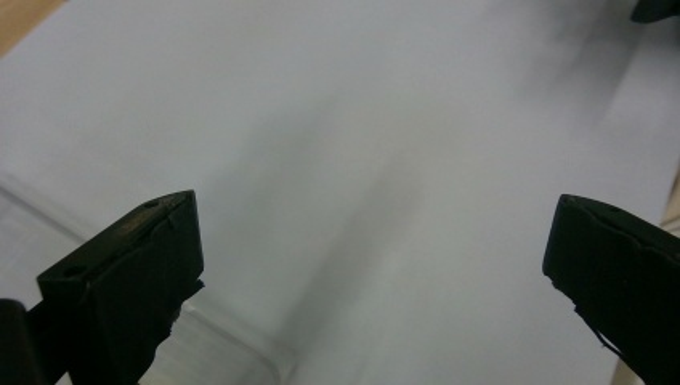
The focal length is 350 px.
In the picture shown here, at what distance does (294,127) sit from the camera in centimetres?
26.5

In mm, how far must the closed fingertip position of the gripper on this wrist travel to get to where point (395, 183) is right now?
145

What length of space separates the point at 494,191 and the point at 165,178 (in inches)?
9.40

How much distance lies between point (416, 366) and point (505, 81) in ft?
0.76

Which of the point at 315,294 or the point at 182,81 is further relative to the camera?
the point at 182,81

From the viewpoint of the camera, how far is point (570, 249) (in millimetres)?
81

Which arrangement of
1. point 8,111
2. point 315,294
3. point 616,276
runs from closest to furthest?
point 616,276
point 315,294
point 8,111

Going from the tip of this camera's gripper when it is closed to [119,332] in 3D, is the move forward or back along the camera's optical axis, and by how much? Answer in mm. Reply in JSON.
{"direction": "back", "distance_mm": 53}

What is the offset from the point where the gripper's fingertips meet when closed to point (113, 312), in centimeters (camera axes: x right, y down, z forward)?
(-4.8, 1.3, -5.5)

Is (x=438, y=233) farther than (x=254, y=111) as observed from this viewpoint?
No

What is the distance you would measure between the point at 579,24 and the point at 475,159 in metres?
0.17

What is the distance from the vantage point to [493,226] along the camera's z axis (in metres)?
0.25

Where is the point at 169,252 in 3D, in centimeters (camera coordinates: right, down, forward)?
(-3.6, 1.3, 7.3)

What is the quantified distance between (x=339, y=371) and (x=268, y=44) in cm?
25.2

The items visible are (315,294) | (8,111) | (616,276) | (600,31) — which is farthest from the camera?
(600,31)

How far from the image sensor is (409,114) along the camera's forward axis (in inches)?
10.75

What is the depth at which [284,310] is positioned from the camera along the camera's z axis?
8.82 inches

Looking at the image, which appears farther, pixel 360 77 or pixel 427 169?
pixel 360 77

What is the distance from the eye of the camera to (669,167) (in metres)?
0.27

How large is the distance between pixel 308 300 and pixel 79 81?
0.24m

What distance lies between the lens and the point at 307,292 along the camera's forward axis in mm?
228

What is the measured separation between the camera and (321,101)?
0.27 m

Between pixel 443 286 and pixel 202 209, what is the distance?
17.3 cm

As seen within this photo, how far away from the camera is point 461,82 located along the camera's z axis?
285mm

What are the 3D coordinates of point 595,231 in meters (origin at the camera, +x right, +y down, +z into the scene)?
(0.055, 0.008, 0.074)

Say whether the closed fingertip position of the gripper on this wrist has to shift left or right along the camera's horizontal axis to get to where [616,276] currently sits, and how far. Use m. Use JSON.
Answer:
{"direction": "right", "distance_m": 0.046}

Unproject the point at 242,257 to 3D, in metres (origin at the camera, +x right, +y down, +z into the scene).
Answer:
(-0.065, 0.043, 0.234)
